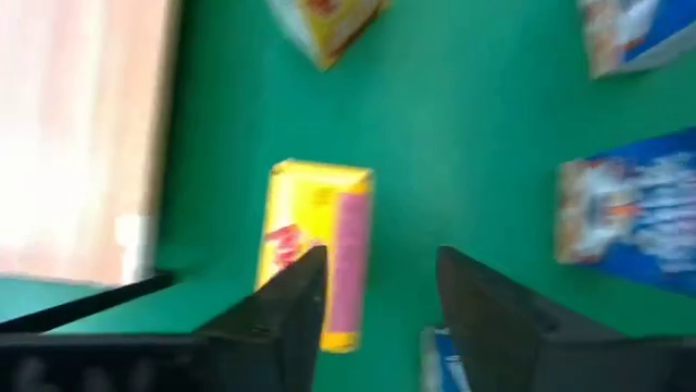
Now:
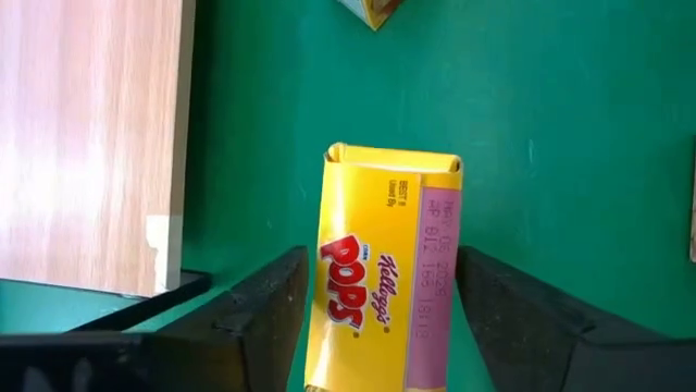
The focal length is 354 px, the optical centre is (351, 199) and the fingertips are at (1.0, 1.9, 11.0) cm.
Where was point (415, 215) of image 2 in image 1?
[335, 211]
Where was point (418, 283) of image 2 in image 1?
[337, 258]
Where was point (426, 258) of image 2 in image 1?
[343, 241]
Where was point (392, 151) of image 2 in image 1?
[325, 167]
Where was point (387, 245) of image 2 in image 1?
[315, 232]
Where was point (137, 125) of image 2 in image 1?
[117, 136]
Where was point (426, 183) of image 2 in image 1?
[343, 190]
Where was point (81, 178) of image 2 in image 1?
[63, 181]
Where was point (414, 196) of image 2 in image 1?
[334, 199]
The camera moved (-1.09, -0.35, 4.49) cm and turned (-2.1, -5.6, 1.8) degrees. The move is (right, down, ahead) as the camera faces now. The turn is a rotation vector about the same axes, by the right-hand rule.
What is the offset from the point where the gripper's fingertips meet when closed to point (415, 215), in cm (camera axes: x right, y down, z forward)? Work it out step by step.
In image 1: (335, 211)
Lens distortion: small
Corrected for the turn = (335, 211) rotated by (2.1, 5.6, -1.8) degrees = (370, 198)
Shift in x = 370 - 415 = -45 px
Pixels from centre = 370 - 351 = 19 px
Depth = (focal length * move right - pixels from centre * move ahead) / shift = (354 * (-1.09) - 19 * 4.49) / (-45) = (-385.86 - 85.31) / (-45) = -471.17 / (-45) = 10.5 cm
Right of the camera = (x - centre x) * depth / focal length = (415 - 351) * 10.5 / 354 = 1.9 cm
Down from the camera = (y - centre y) * depth / focal length = (215 - 199) * 10.5 / 354 = 0.5 cm
Offset = (right, down, depth) - fingertips = (1.9, 0.5, 10.5) - (1.0, 1.9, 11.0) = (0.9, -1.4, -0.5) cm
Between the fingers? maybe
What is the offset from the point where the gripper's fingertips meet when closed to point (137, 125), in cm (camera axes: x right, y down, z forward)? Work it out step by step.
In image 1: (117, 136)
Lens distortion: small
Corrected for the turn = (117, 136) rotated by (2.1, 5.6, -1.8) degrees = (161, 133)
Shift in x = 161 - 137 = 24 px
Pixels from centre = 161 - 351 = -190 px
Depth = (focal length * move right - pixels from centre * move ahead) / shift = (354 * (-1.09) - (-190) * 4.49) / 24 = (-385.86 - (-853.1)) / 24 = 467.24 / 24 = 19.5 cm
Right of the camera = (x - centre x) * depth / focal length = (137 - 351) * 19.5 / 354 = -11.8 cm
Down from the camera = (y - centre y) * depth / focal length = (125 - 199) * 19.5 / 354 = -4.1 cm
Offset = (right, down, depth) - fingertips = (-11.8, -4.1, 19.5) - (1.0, 1.9, 11.0) = (-12.8, -6.0, 8.5) cm
Between the fingers? no
